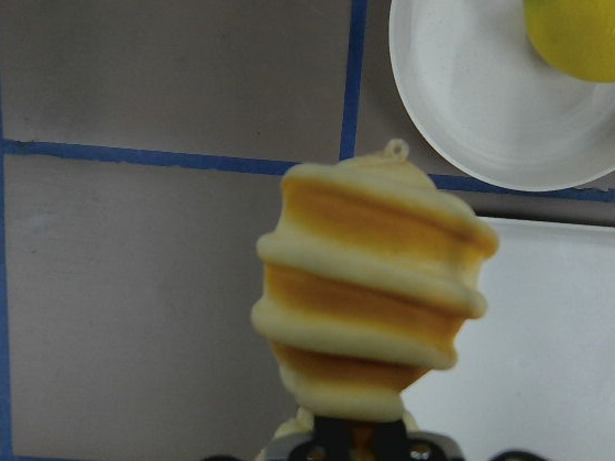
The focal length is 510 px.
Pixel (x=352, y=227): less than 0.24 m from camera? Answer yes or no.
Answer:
yes
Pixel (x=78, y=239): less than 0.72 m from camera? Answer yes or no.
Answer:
yes
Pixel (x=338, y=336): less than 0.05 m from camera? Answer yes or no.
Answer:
no
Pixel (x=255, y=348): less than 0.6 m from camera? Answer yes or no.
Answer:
yes
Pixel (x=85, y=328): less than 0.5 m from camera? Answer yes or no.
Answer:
yes
